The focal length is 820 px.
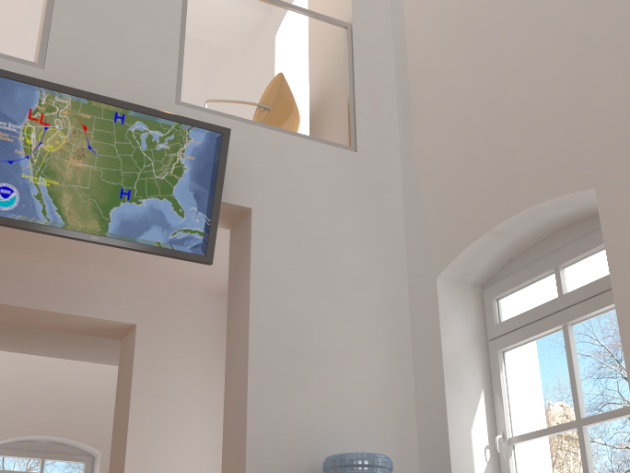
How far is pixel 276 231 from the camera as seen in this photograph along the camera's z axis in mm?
5025

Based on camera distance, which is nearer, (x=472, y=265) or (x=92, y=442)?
(x=472, y=265)

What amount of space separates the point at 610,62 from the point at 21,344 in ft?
22.6

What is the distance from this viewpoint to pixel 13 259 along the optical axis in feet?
21.9

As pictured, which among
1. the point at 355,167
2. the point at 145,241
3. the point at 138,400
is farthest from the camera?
the point at 138,400

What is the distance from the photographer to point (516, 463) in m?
4.68

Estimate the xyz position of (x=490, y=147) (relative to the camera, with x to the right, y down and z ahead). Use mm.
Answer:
(1028, -519, 4853)

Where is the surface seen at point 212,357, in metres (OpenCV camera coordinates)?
(-0.91, 1.07, 7.18)

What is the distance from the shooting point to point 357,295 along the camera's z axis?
16.8 feet

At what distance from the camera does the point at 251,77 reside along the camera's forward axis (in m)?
5.43

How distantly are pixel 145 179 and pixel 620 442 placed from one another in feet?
13.6

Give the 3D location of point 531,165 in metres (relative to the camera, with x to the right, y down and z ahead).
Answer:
(1.17, -0.38, 4.49)

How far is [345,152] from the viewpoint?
18.2ft

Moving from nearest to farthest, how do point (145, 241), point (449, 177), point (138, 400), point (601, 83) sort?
point (601, 83) < point (145, 241) < point (449, 177) < point (138, 400)

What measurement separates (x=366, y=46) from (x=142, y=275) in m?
2.73

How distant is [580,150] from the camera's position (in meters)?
4.18

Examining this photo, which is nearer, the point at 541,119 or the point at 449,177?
the point at 541,119

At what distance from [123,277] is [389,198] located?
2707 mm

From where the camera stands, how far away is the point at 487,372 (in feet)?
16.4

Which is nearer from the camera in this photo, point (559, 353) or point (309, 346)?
point (309, 346)

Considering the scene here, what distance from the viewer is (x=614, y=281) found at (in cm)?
382

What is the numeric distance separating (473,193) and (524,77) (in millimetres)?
717

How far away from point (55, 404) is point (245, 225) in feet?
20.7
